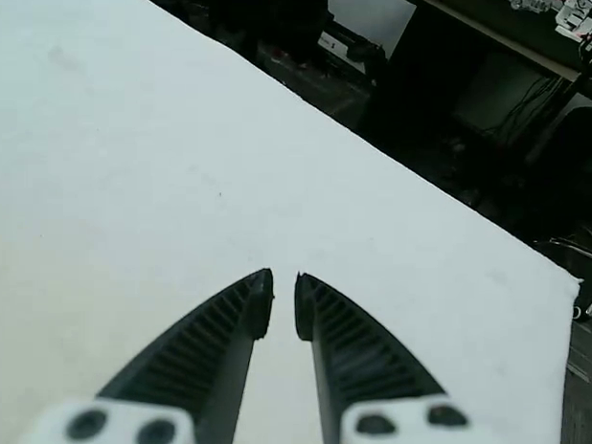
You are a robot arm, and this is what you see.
Q1. Of point <553, 73> and point <21, 67>, which has the smaller depth?
A1. point <21, 67>

Q2. Work out how far point <222, 147> is from the camera's viewpoint. Give it in cm.
A2. 34.8

Q3. Which is further into the scene, point <263, 125> or point <303, 405>?
A3. point <263, 125>

Q4. how far point <477, 162> from point <553, 73>
Give it in cm.
A4. 58.5

Q5. Tell me how far into the scene point <463, 148> sits, measured from the camera. Give it in cm.
A5. 171.7

Q6. How far would I have to move to get from point <263, 125> to point <463, 148> in a straight line, in cm?
A6. 150.8

Q7. Point <477, 162> — depth, in cm?
A7. 168.8

Q8. Tell me how far it is between point <303, 405> and point <21, 67>. Give it in cm.
A8. 30.6

